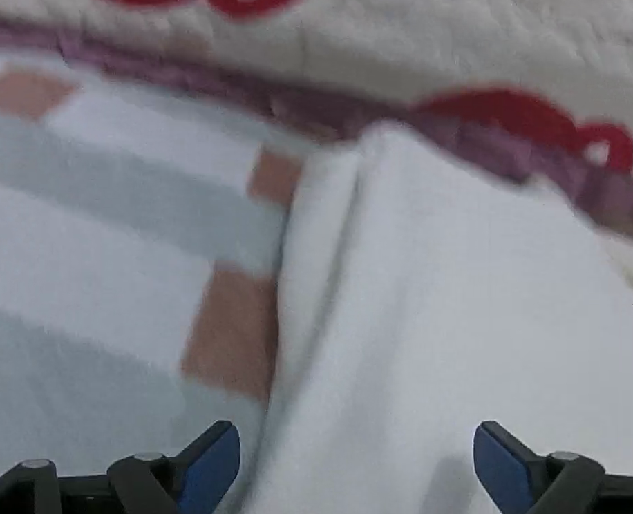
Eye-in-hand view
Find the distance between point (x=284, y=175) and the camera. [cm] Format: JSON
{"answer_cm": 32.7}
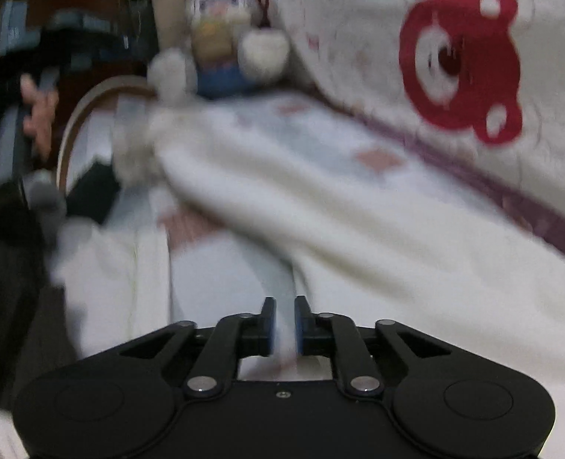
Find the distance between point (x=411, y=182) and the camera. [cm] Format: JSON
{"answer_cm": 33.3}
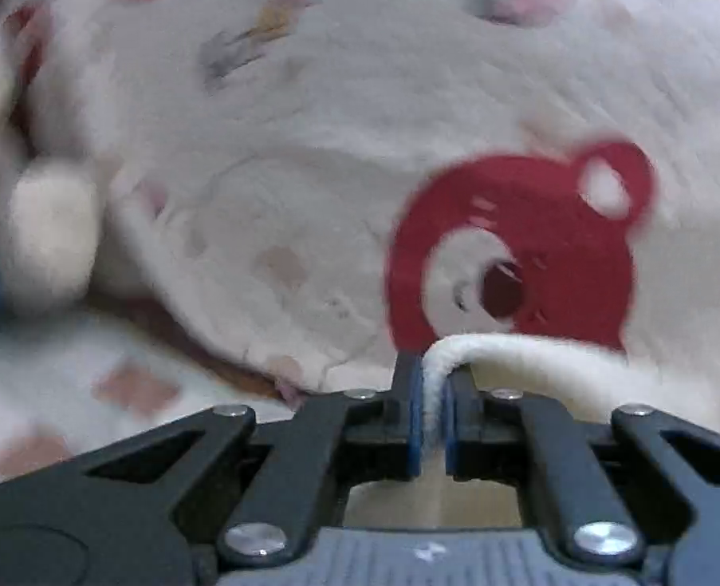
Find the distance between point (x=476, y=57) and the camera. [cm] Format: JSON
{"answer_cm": 43.4}
